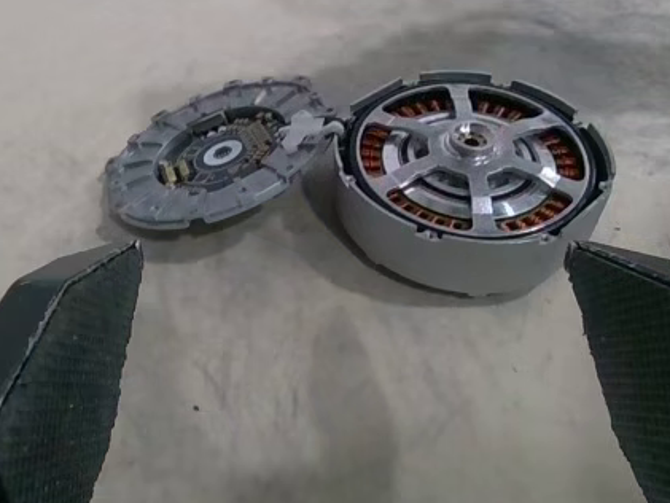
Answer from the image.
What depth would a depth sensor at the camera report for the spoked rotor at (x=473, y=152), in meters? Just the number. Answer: 0.197
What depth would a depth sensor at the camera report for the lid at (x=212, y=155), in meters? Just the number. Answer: 0.228
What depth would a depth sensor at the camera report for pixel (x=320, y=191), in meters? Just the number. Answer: 0.232
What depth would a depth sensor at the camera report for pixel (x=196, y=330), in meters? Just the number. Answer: 0.193
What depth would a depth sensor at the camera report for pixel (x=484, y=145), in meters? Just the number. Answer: 0.199
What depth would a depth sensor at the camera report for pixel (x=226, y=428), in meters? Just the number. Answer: 0.171
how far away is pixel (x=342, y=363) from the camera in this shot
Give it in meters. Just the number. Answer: 0.186
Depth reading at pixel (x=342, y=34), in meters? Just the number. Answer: 0.314
